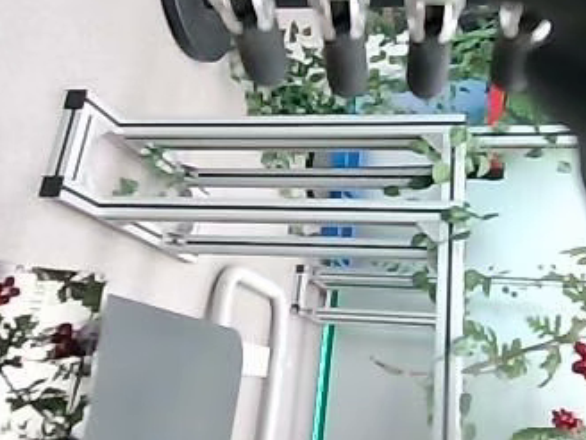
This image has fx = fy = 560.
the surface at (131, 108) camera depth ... 1.178 m
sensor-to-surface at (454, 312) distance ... 0.788 m
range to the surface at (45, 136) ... 0.976 m
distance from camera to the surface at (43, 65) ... 0.978 m
